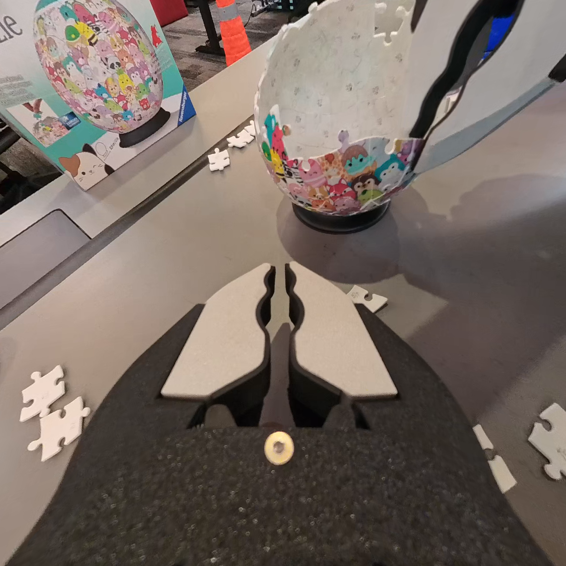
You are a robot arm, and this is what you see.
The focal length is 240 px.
**Question:** The point at column 218, row 8 vs the point at column 291, row 307: is the first one farther from the camera?
**Answer:** yep

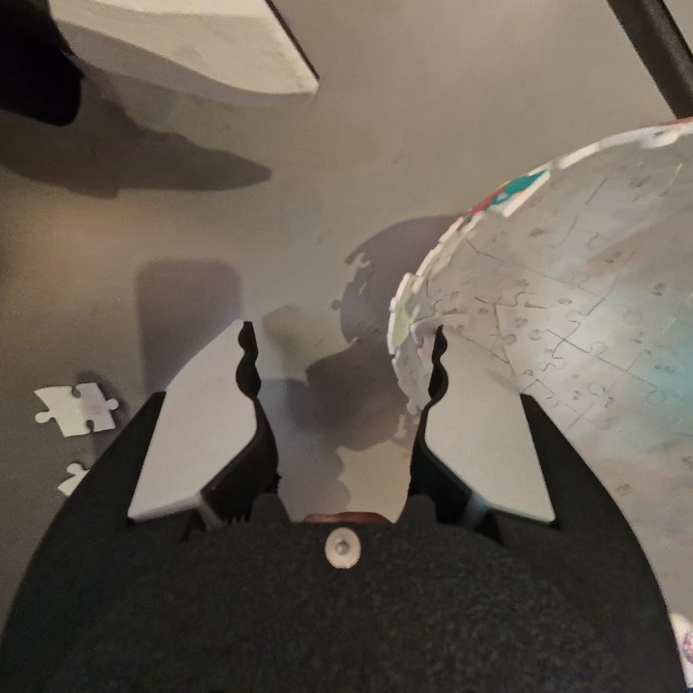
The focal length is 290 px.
**Question:** The point at column 643, row 409 vs the point at column 219, row 379: is the first one farther from the camera?
**Answer:** yep

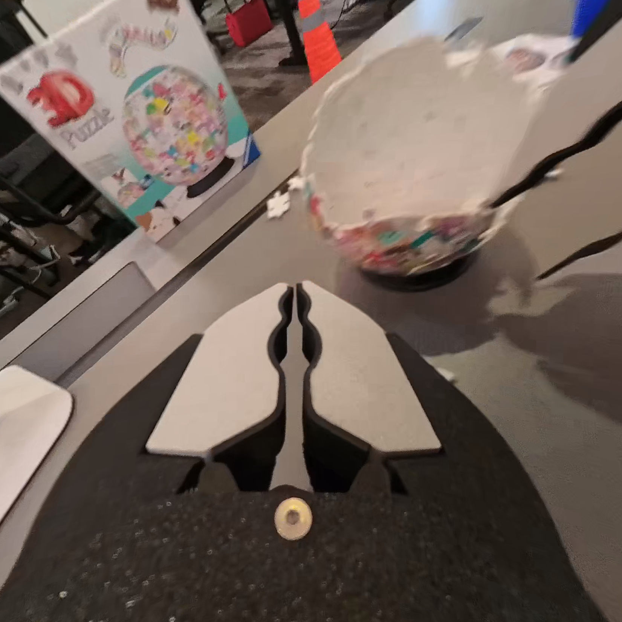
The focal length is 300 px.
**Question:** The point at column 109, row 177 vs the point at column 110, row 573: is the first one farther from the camera?
**Answer:** yep

